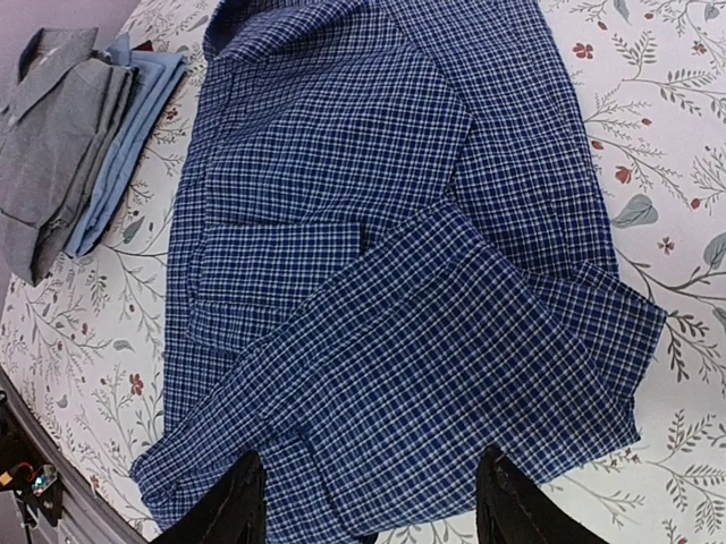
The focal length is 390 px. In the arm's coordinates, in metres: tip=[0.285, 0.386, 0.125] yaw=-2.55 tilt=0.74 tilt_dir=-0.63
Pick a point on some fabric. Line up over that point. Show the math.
Fabric: at (474, 323)
Where the gripper would land: (424, 420)
Error right in the image ≈ 0.026 m
Error up in the image ≈ 0.045 m
Image right, in the arm's axes = (cos(yaw), sin(yaw)) = (cos(-2.55), sin(-2.55)) = (-0.830, -0.558)
Image up, in the arm's axes = (-sin(yaw), cos(yaw)) = (0.558, -0.830)
Move = error right * image right + error up * image up = 0.026 * (-0.830, -0.558) + 0.045 * (0.558, -0.830) = (0.004, -0.052) m
Target = tip + move = (0.285, 0.386) + (0.004, -0.052) = (0.289, 0.334) m
Distance to move = sqrt(0.004^2 + (-0.052)^2) = 0.052 m
Lined up before the move (within 0.02 m)? 0.052 >= 0.02, so no
